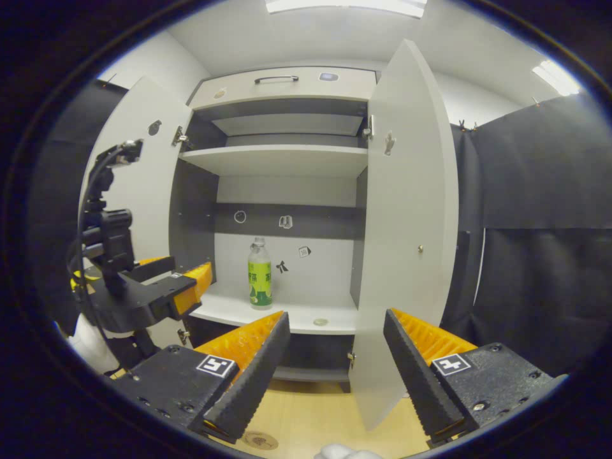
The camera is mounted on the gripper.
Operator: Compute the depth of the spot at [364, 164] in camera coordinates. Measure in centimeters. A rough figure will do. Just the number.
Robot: 48
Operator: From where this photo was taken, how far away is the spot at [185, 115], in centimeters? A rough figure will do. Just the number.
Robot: 38
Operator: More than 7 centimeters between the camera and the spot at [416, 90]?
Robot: Yep
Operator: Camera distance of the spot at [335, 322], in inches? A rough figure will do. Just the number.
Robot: 18
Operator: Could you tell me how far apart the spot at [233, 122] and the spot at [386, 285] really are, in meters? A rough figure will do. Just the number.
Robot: 0.67
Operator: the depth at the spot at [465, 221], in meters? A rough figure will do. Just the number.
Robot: 0.85
